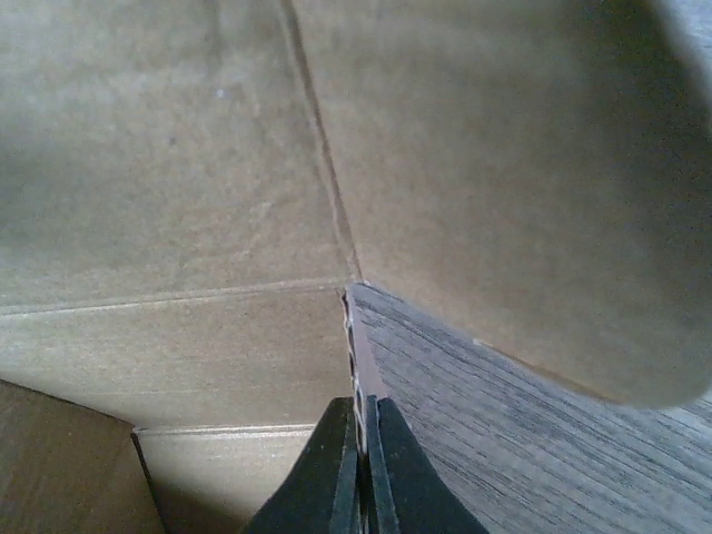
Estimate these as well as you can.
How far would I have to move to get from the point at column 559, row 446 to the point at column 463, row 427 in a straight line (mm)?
About 37 millimeters.
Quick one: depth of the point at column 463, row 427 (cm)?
About 18.2 centimeters.
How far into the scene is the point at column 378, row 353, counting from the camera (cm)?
About 20.4 centimeters.
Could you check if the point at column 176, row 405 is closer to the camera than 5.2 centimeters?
Nope.
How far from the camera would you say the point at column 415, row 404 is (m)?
About 0.190 meters.
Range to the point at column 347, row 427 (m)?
About 0.077 meters.
